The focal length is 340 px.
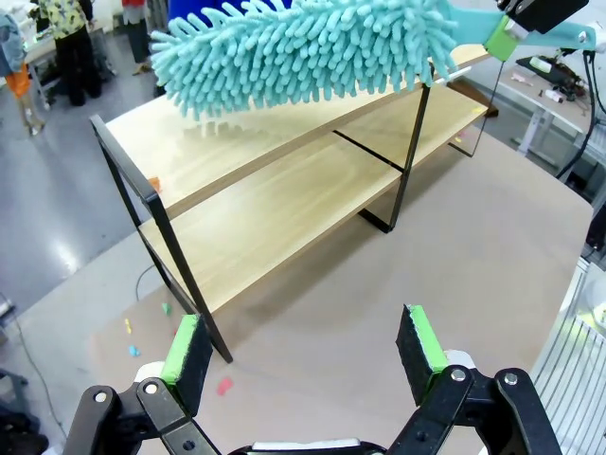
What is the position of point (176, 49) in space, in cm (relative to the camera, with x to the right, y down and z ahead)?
(-11.4, -16.5, 26.6)

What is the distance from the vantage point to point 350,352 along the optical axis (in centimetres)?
53.3

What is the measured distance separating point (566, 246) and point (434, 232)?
0.371 metres

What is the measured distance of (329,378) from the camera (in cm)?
50.4

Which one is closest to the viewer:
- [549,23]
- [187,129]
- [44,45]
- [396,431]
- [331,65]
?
[549,23]

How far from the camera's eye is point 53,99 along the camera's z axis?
9.034 feet

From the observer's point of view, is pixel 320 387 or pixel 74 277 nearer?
pixel 320 387

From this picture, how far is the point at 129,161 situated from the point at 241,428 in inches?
15.79

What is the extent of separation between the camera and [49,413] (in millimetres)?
963

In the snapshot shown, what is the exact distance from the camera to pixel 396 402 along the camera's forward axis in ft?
1.563

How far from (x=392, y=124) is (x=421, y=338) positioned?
632 mm

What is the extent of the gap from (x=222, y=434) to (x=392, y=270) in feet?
1.369

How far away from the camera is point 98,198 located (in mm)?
1800

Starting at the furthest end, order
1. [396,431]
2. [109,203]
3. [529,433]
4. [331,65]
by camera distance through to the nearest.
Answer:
[109,203]
[396,431]
[331,65]
[529,433]

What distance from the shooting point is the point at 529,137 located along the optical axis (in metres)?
1.501

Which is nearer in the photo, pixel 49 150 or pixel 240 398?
pixel 240 398

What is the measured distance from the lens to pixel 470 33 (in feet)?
0.733

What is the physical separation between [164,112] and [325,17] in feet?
0.743

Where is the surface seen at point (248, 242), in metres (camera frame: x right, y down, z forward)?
(-0.076, 0.014, 0.476)

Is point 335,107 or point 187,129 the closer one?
point 187,129

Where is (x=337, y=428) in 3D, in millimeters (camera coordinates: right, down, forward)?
(51, 291, 452)

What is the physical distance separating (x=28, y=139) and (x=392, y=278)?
322.8 centimetres

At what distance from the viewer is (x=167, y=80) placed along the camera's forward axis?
0.289m
